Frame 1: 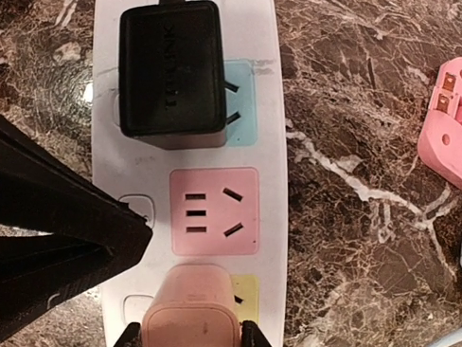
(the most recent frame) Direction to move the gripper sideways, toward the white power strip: left.
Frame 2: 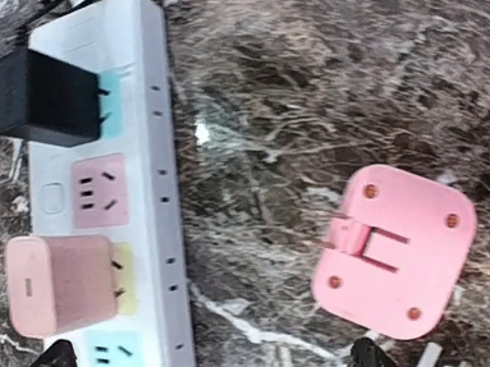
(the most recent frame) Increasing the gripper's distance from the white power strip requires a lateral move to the right.
